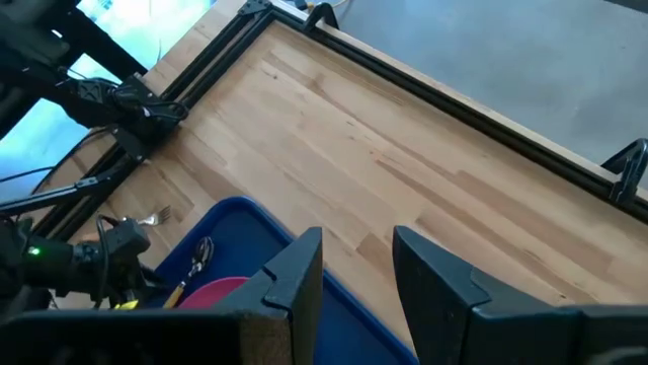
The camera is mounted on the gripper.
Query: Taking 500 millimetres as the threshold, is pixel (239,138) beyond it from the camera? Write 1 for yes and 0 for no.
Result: 1
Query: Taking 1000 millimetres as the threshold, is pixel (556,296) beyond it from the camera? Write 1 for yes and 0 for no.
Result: 0
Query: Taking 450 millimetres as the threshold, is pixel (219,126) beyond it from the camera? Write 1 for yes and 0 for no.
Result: 1
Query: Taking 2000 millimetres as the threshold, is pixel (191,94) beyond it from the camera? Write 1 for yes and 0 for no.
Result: 0
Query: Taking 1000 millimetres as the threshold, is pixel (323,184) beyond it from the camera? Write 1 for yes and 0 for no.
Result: 0
